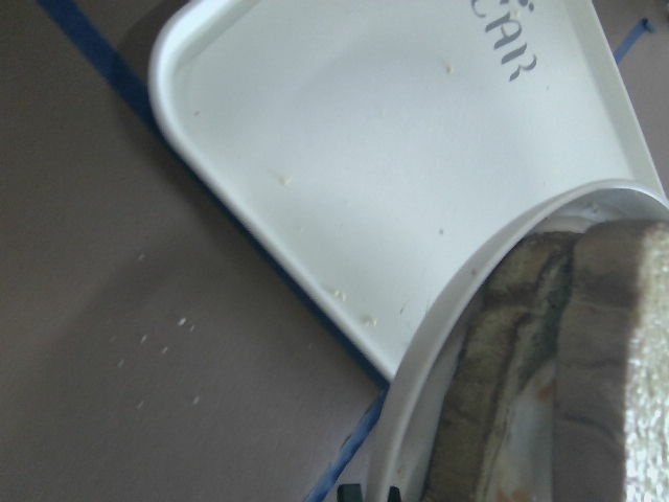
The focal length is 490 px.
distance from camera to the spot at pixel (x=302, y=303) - 22.8 cm
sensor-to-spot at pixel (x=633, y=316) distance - 13.1 cm
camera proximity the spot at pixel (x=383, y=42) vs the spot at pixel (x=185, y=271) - the spot at pixel (x=185, y=271)
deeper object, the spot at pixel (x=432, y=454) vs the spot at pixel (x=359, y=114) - the spot at pixel (x=359, y=114)
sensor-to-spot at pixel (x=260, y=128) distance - 21.1 cm
